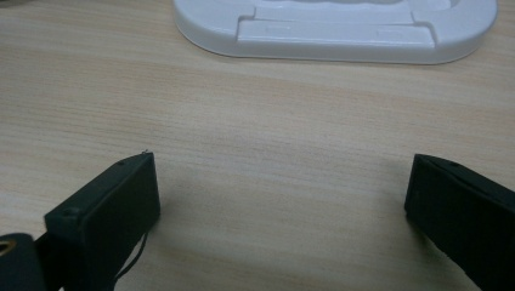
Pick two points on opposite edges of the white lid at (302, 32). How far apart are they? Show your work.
Real size ≈ 14.8 cm
Endpoints: (181, 32), (486, 32)
Apparent size = 486 − 181 = 305 px
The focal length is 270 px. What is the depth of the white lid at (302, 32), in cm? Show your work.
Distance = focal length × real size / apparent size = 270 × 14.8 / 305 = 13.1 cm
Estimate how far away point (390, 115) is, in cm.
11.7
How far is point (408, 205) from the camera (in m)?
0.092
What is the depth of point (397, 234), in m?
0.093
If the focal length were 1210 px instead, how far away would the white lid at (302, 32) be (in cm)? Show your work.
Distance = focal length × real size / apparent size = 1210 × 14.8 / 305 = 58.7 cm
